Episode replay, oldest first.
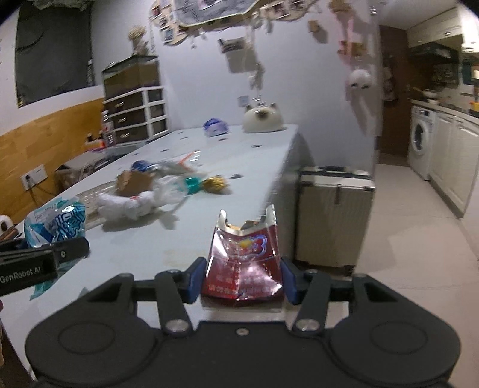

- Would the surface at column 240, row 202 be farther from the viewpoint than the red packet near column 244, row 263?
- Yes.
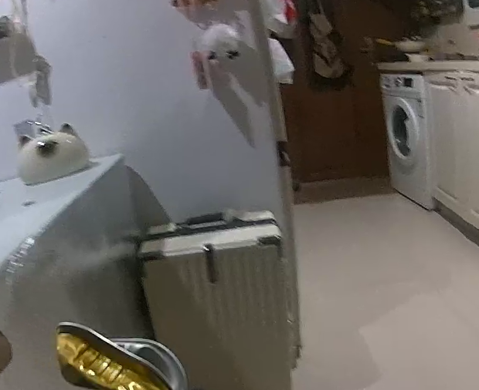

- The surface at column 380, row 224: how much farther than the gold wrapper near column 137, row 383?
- 2383mm.
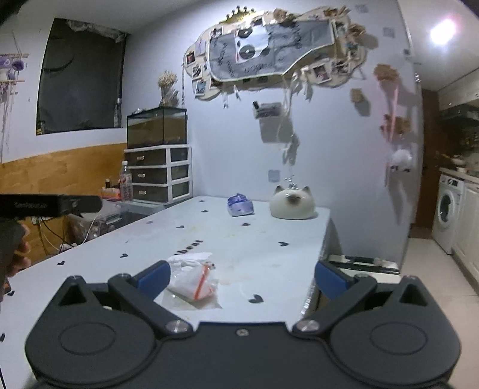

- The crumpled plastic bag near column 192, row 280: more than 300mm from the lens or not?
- Yes.
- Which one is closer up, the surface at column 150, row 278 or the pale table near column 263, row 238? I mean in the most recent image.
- The surface at column 150, row 278.
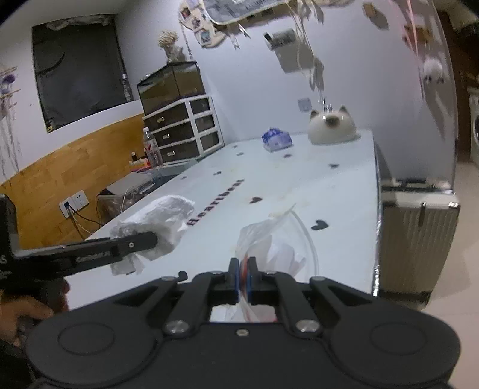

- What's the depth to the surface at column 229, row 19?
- 752mm.
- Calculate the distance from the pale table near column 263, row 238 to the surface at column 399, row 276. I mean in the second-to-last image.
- 621mm.
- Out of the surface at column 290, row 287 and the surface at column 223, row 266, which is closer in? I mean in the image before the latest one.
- The surface at column 290, row 287.
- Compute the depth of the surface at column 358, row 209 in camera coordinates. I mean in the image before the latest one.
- 896mm.
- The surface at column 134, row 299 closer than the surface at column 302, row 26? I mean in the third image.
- Yes.
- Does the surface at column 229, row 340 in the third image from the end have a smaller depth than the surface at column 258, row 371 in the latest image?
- No.
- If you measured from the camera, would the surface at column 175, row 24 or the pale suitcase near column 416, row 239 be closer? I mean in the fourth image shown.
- The pale suitcase near column 416, row 239.
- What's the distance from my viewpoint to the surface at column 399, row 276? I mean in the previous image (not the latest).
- 732mm.
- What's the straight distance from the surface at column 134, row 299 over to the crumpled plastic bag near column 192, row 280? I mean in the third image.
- 351mm.
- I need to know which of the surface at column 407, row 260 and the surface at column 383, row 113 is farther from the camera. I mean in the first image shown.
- The surface at column 383, row 113.
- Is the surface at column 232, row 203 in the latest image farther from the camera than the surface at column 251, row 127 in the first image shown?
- No.
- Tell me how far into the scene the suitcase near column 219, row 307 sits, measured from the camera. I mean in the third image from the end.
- 1026mm.
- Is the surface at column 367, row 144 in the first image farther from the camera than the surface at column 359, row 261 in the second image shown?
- No.
